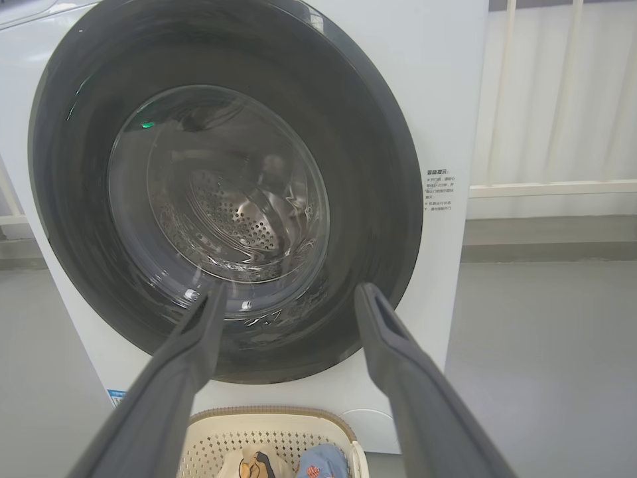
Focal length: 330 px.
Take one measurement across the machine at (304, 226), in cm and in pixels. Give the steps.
Actual span: about 58.2 cm
Edges: (31, 226), (462, 226)
Span in pixels = 462 - 31 = 431 px
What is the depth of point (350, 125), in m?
0.304
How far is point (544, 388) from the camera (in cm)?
66.3
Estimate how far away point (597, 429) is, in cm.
56.4
